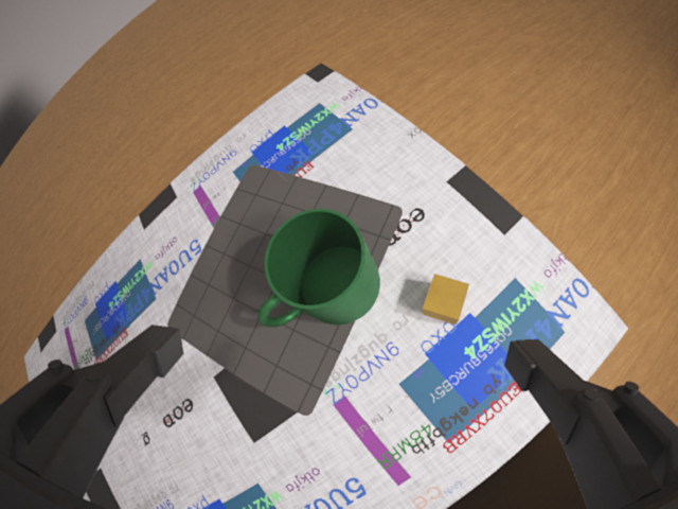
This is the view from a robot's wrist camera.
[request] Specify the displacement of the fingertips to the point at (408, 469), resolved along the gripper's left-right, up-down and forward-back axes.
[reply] Right by 6.3 cm, down by 22.6 cm and forward by 14.4 cm
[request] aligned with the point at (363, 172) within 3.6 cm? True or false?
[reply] False
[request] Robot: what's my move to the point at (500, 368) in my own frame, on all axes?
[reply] Right by 15.4 cm, down by 13.2 cm and forward by 18.3 cm
